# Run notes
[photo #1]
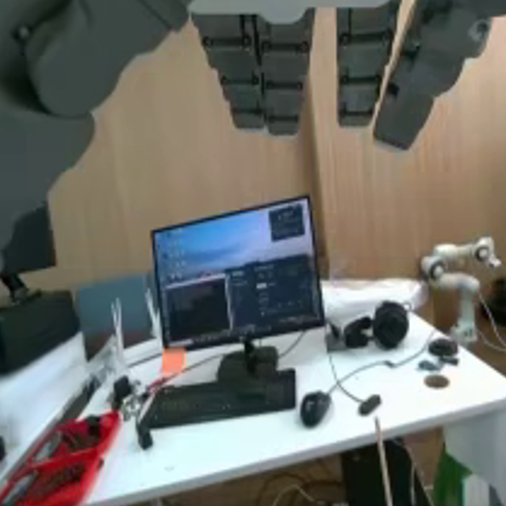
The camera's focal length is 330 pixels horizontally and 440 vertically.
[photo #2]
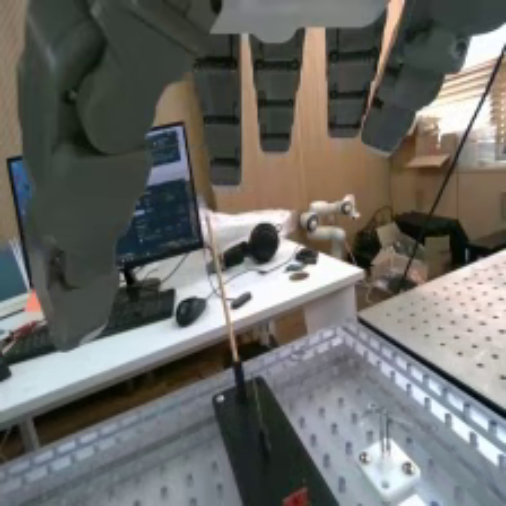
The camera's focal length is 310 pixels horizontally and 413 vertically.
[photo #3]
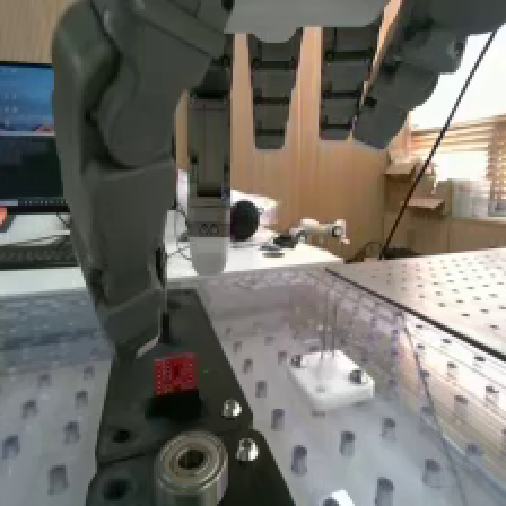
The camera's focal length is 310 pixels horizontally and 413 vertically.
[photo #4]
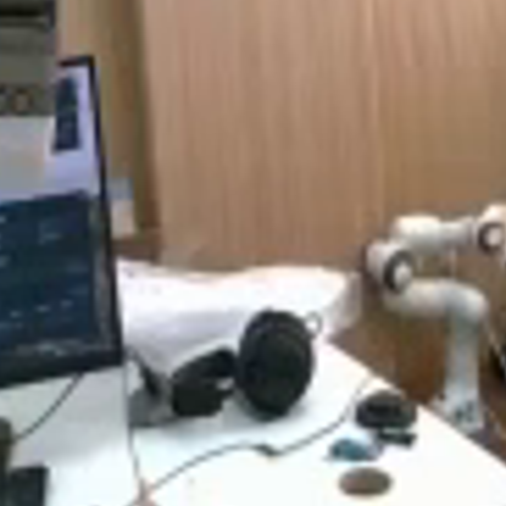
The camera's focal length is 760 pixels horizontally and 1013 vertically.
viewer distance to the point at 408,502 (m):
0.9
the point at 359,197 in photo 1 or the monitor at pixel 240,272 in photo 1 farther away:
point at 359,197 in photo 1
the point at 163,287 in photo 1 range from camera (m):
1.1
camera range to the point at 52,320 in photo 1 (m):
1.2
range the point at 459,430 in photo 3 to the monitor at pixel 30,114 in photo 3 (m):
1.1
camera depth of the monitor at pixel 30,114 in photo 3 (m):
0.9
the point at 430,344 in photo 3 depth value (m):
0.2
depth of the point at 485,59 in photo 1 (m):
2.6
